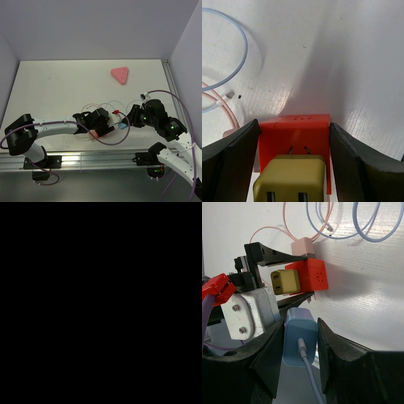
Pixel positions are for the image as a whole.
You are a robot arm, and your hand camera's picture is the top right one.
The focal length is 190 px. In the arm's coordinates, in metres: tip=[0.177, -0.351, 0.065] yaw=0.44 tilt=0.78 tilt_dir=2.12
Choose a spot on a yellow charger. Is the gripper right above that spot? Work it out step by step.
Yellow charger: at (289, 189)
Spot straight below the gripper: (294, 126)
Gap right in the image ≈ 0.007 m, ignoring height (the point only appears left of the landing spot because of the viewpoint)
Gap up in the image ≈ -0.019 m
Image right, in the arm's axes = (cos(yaw), sin(yaw)) = (cos(0.44), sin(0.44)) = (0.905, 0.426)
Image up, in the arm's axes = (-sin(yaw), cos(yaw)) = (-0.426, 0.905)
Move = gap right × image right + gap up × image up = 0.007 × (0.905, 0.426) + (-0.019) × (-0.426, 0.905) = (0.014, -0.014) m
New position = tip + move = (0.177, -0.351) + (0.014, -0.014) = (0.191, -0.365) m
Length of the move = √(0.014² + (-0.014)²) = 0.01980 m
Lined up (within 0.02 m)? 0.01980 < 0.02, so yes
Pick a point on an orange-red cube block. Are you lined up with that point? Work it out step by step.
Orange-red cube block: at (293, 136)
Spot straight below the gripper: (294, 126)
Gap right in the image ≈ 0.001 m
Gap up in the image ≈ -0.005 m
Image right, in the arm's axes = (cos(yaw), sin(yaw)) = (cos(0.44), sin(0.44)) = (0.905, 0.426)
Image up, in the arm's axes = (-sin(yaw), cos(yaw)) = (-0.426, 0.905)
Move = gap right × image right + gap up × image up = 0.001 × (0.905, 0.426) + (-0.005) × (-0.426, 0.905) = (0.003, -0.004) m
New position = tip + move = (0.177, -0.351) + (0.003, -0.004) = (0.180, -0.355) m
Length of the move = √(0.003² + (-0.004)²) = 0.005 m
Lined up (within 0.02 m)? 0.005 < 0.02, so yes
